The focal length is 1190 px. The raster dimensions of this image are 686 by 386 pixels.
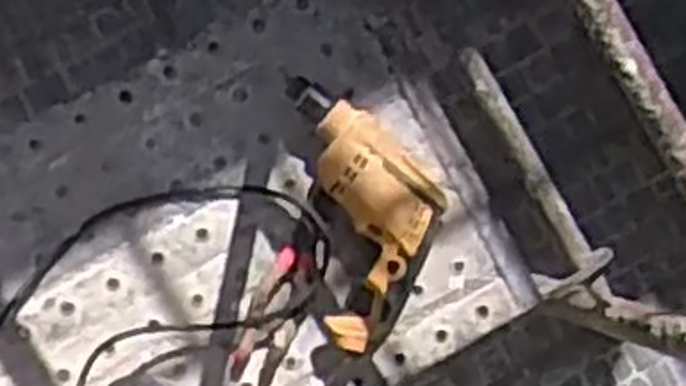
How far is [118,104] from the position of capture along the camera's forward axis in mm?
1197

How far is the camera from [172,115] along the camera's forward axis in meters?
1.201

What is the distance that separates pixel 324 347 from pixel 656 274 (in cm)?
111.1

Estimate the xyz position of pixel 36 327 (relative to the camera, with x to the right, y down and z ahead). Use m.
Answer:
(-0.306, 0.135, 1.189)

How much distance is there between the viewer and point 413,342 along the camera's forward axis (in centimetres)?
124.9

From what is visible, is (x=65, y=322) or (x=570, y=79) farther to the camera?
(x=570, y=79)

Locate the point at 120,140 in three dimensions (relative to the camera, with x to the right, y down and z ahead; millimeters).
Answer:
(-224, -53, 1199)

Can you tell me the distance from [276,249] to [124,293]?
0.159 meters

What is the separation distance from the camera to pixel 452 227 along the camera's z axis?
123.9 cm

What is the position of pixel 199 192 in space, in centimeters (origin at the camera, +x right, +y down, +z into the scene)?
(-14.6, -0.1, 120.5)

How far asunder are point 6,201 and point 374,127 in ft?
1.222

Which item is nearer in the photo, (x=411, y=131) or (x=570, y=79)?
(x=411, y=131)

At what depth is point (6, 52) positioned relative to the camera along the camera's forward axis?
2.095 m

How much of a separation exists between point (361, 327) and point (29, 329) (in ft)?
1.088

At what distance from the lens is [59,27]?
6.850ft

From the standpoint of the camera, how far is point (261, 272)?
1206 mm

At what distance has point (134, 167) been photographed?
1198mm

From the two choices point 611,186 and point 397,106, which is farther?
point 611,186

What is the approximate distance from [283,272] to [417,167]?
17.5 cm

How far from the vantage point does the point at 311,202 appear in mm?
1204

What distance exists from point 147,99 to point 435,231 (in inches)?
12.62
